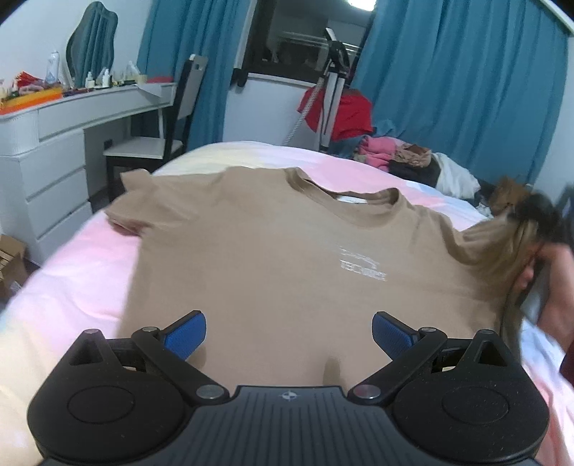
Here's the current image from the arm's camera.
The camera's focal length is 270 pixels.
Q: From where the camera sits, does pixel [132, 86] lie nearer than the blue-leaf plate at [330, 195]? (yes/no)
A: There isn't a blue-leaf plate in this view.
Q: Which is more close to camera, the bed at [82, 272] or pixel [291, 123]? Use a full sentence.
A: When the bed at [82, 272] and pixel [291, 123] are compared by distance to the camera, the closer is the bed at [82, 272].
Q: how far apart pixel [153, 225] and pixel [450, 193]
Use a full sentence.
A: Between pixel [153, 225] and pixel [450, 193], the distance is 130.2 cm.
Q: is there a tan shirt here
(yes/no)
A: yes
